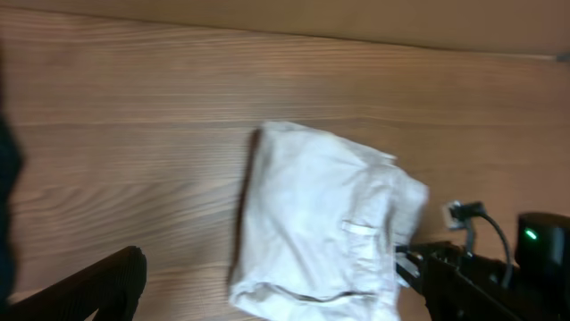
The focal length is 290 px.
<question>Which is at a greater distance from the camera, point column 28, row 200 or point column 318, row 91?</question>
<answer>Point column 318, row 91</answer>
<question>Which is at a greater distance from the camera, point column 515, row 258 or point column 413, row 150?</question>
<answer>Point column 413, row 150</answer>
<question>Which is at a greater distance from the camera, point column 448, row 171 or point column 547, row 107?</question>
<answer>Point column 547, row 107</answer>
